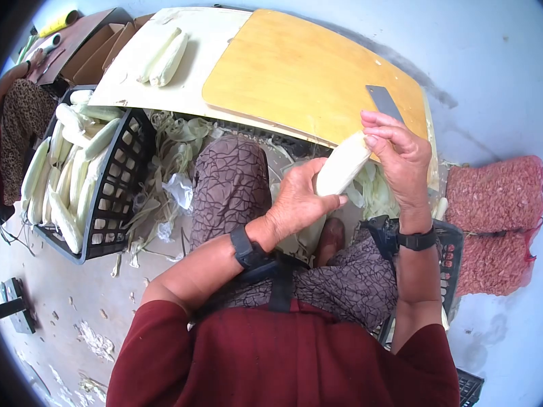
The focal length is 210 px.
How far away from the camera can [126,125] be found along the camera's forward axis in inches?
15.42

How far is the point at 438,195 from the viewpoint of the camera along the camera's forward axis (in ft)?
2.652

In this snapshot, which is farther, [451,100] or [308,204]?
[451,100]

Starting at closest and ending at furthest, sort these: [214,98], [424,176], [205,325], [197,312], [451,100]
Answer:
[424,176], [205,325], [197,312], [214,98], [451,100]

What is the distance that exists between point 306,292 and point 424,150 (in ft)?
0.933

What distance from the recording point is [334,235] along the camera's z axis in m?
0.636

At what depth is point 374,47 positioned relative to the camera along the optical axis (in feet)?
1.524

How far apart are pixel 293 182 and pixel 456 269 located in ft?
2.315

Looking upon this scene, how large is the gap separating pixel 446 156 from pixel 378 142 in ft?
3.293

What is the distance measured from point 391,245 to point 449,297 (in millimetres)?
571

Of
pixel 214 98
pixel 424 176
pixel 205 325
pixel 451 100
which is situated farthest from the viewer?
pixel 451 100

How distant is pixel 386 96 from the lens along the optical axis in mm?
447

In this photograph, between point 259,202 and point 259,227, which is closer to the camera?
point 259,227

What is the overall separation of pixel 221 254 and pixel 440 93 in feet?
2.831

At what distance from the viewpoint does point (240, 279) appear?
297 mm

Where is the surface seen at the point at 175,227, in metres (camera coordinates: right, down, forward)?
(-0.302, 0.073, 0.605)

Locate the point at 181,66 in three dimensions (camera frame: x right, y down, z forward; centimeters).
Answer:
(-20.5, -29.5, 35.1)

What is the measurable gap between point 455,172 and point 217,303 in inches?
45.73

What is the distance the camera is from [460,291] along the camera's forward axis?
0.617m

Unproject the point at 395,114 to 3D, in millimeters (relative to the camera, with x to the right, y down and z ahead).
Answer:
(324, -241, 446)

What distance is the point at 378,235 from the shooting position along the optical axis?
26.9 centimetres

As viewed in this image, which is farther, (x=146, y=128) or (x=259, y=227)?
(x=146, y=128)

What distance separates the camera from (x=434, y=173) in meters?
0.461
